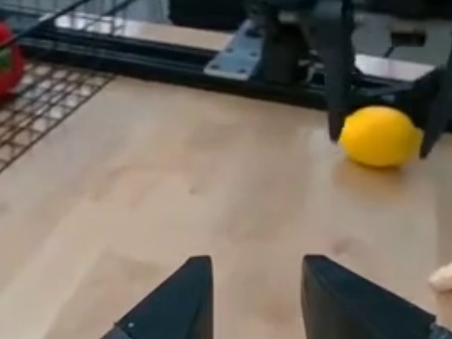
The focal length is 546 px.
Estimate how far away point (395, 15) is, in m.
0.33
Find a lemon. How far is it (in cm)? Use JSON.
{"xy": [380, 138], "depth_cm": 48.1}
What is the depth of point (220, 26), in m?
2.94
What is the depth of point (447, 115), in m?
0.32
